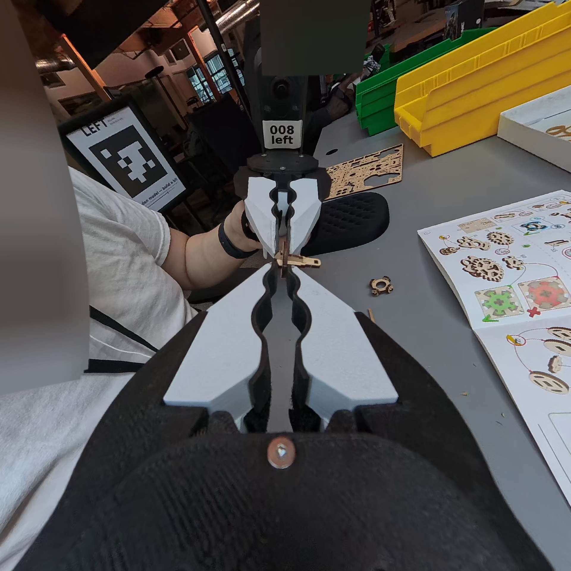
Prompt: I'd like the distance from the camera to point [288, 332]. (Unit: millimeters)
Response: 279 mm

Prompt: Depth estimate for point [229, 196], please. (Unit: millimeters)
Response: 3035 mm

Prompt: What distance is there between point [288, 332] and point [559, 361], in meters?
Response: 0.215 m

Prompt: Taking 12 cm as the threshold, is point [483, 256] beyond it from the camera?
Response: yep

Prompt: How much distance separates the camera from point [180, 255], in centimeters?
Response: 42.2 cm

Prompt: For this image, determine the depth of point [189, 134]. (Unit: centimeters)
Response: 226.6 cm

